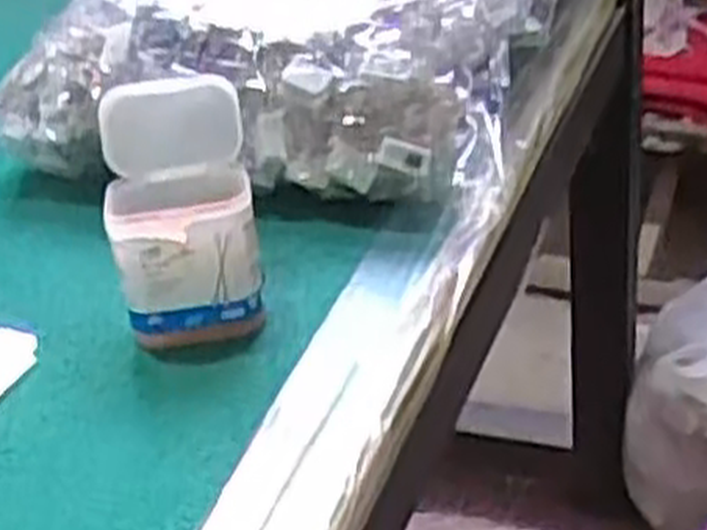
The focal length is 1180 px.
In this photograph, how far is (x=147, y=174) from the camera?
55.2 cm

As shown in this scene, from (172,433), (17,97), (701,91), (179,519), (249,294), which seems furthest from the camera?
(701,91)

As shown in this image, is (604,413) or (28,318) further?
(604,413)

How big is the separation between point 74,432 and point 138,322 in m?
0.065

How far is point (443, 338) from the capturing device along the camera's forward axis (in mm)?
539

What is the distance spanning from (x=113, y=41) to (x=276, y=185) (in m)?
0.127

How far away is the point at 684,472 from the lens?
3.305 feet

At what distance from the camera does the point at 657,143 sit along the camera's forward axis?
1429 mm

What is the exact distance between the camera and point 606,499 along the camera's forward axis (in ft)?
4.054

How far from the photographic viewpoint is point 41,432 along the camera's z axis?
49.3cm

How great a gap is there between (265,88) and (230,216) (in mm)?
140

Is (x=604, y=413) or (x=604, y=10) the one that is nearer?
(x=604, y=10)

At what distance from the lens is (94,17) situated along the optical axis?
689 millimetres

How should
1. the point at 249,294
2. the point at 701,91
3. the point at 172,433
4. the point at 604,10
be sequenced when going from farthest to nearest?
1. the point at 701,91
2. the point at 604,10
3. the point at 249,294
4. the point at 172,433

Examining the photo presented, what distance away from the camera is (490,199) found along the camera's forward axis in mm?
629

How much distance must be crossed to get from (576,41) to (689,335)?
35.3cm

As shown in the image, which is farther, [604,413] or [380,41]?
[604,413]

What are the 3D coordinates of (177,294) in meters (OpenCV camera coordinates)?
(-0.079, 0.013, 0.521)

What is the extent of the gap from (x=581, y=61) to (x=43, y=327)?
41.6cm

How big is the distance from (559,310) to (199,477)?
3.693 ft

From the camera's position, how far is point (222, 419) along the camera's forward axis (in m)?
0.485

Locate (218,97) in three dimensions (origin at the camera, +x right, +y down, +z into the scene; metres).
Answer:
(-0.064, -0.079, 0.551)

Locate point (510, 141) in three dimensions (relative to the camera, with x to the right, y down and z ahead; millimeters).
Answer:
(88, -70, 675)
